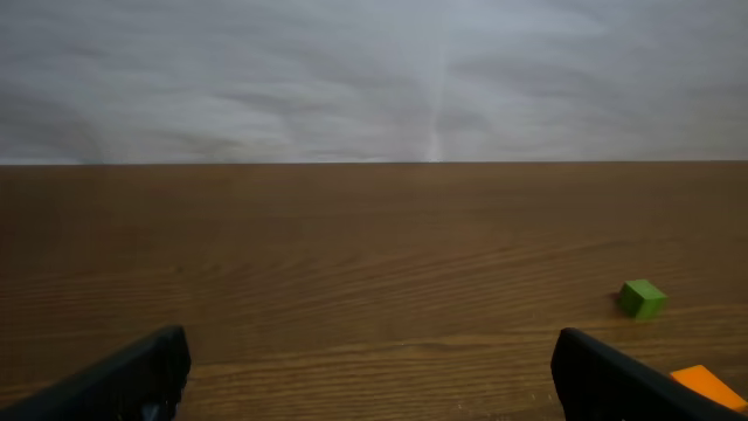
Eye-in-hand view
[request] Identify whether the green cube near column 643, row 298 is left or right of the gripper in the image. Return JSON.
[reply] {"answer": "right"}
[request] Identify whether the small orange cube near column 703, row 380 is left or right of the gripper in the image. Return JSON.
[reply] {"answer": "right"}
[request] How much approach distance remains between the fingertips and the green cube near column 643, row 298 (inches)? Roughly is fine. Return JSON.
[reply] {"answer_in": 9}
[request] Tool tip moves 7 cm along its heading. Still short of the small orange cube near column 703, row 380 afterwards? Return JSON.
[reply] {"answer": true}
